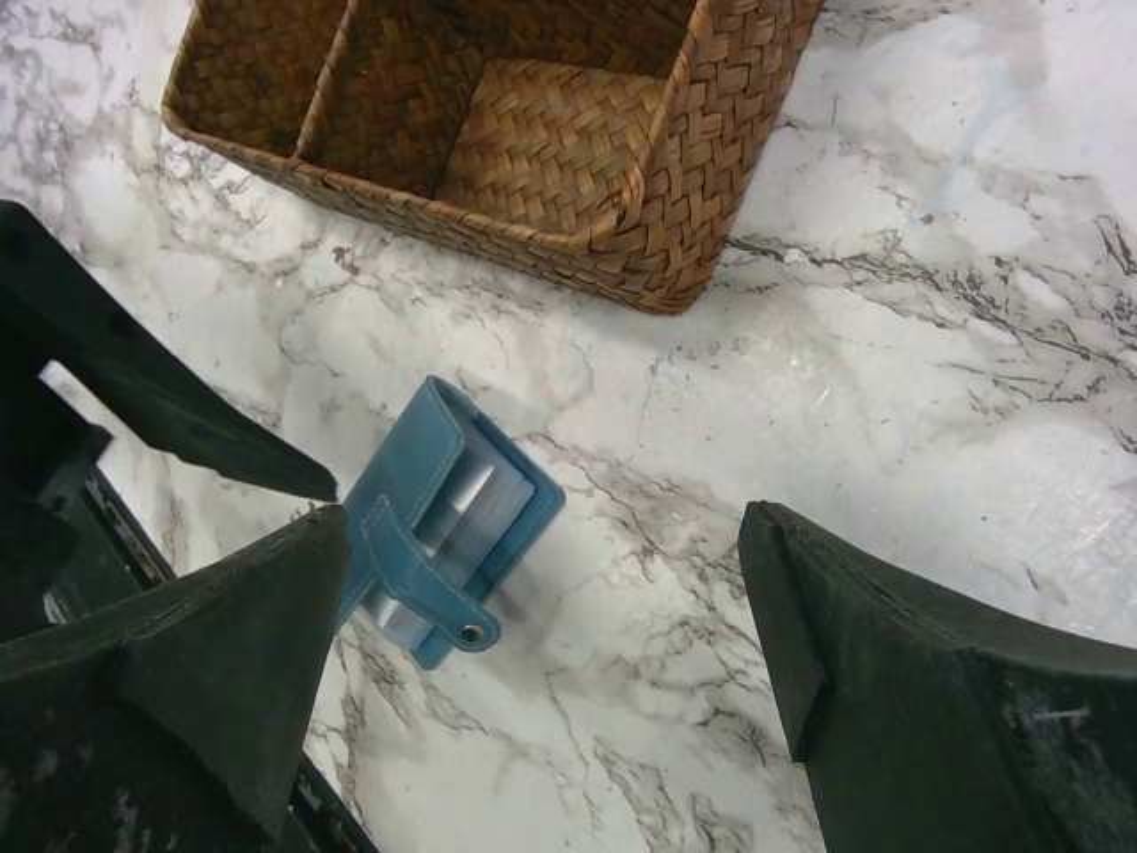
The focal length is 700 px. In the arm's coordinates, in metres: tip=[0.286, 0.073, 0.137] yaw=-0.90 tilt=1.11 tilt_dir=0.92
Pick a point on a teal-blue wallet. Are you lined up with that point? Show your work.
Teal-blue wallet: pixel (400, 480)
Spot straight below the gripper: (710, 536)
Error right in the image ~ -0.112 m
Error up in the image ~ 0.023 m
Image right, in the arm's axes = (cos(yaw), sin(yaw)) = (cos(-0.90), sin(-0.90)) = (0.622, -0.783)
Image up, in the arm's axes = (-sin(yaw), cos(yaw)) = (0.783, 0.622)
Move = error right * image right + error up * image up = -0.112 * (0.622, -0.783) + 0.023 * (0.783, 0.622) = (-0.052, 0.102) m
Goal = tip + move = (0.286, 0.073) + (-0.052, 0.102) = (0.234, 0.175) m
Length of the move = sqrt((-0.052)**2 + 0.102**2) = 0.114 m
Lined up (within 0.02 m)? 0.114 >= 0.02, so no
